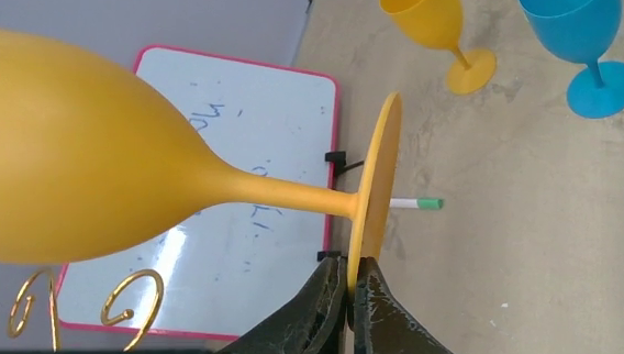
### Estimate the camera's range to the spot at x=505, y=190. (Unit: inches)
20.2 in

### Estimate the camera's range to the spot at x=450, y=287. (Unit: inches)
19.9 in

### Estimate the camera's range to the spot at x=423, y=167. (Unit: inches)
24.0 in

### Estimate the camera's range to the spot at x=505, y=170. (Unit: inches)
20.6 in

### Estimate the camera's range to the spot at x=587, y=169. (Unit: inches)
18.1 in

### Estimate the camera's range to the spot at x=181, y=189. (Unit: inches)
6.0 in

